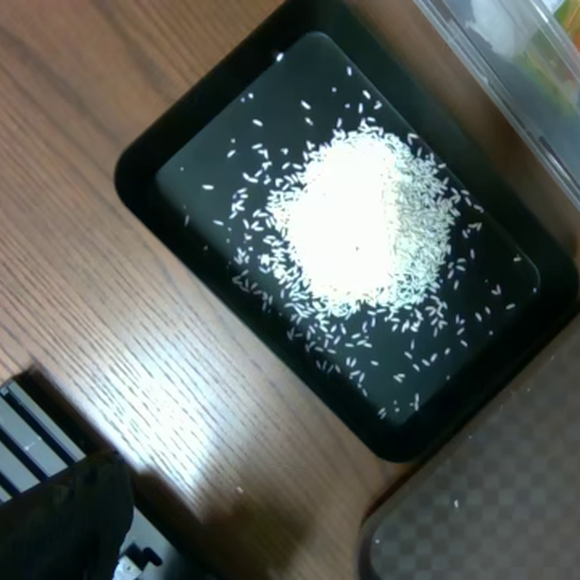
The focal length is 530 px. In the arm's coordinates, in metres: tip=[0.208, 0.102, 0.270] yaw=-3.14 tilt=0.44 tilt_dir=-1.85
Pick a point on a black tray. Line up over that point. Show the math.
Black tray: pixel (313, 53)
Going straight down, the gripper lands at: (309, 323)
Gap right in the picture ≈ 0.000 m
Gap up in the picture ≈ 0.188 m
Picture right, in the arm's axes = (cos(yaw), sin(yaw)) = (cos(-3.14), sin(-3.14)) = (-1.000, -0.002)
Picture up, in the arm's axes = (-sin(yaw), cos(yaw)) = (0.002, -1.000)
Move = gap right × picture right + gap up × picture up = 0.000 × (-1.000, -0.002) + 0.188 × (0.002, -1.000) = (0.000, -0.188) m
Goal = tip + move = (0.208, 0.102) + (0.000, -0.188) = (0.208, -0.086) m
Distance to move = √(0.000² + (-0.188)²) = 0.188 m
Lined up before the move (within 0.02 m)? 0.188 ≥ 0.02, so no
